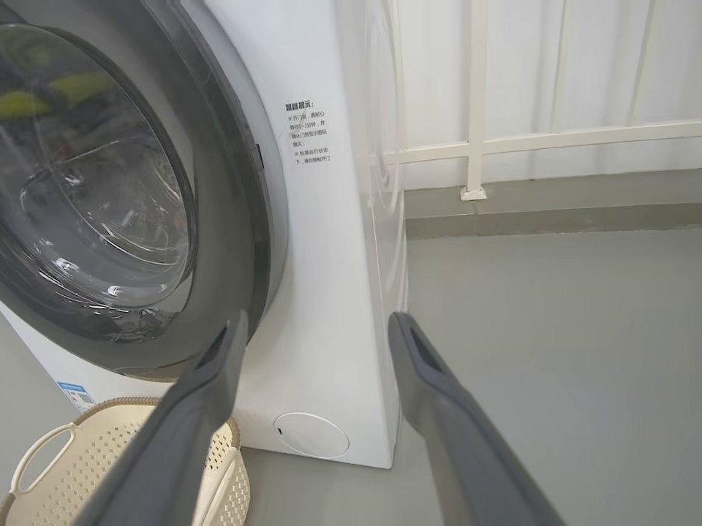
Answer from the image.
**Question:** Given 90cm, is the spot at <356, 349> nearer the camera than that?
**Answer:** yes

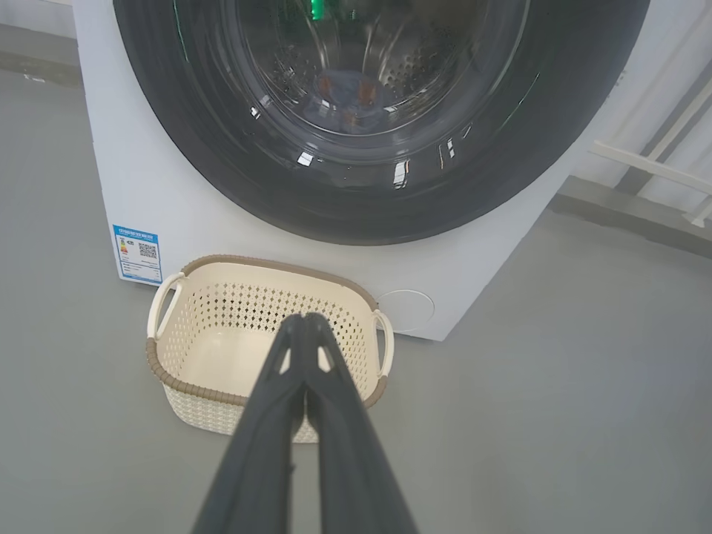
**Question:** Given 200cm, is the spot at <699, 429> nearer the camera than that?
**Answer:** yes

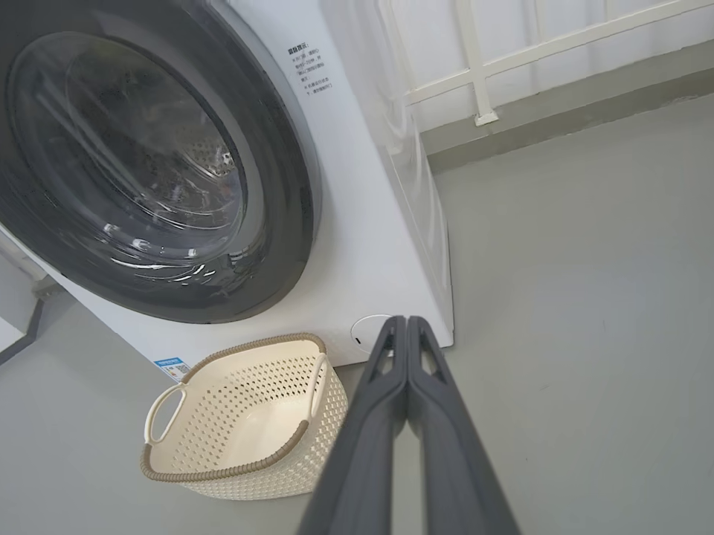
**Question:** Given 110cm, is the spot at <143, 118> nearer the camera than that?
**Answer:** yes

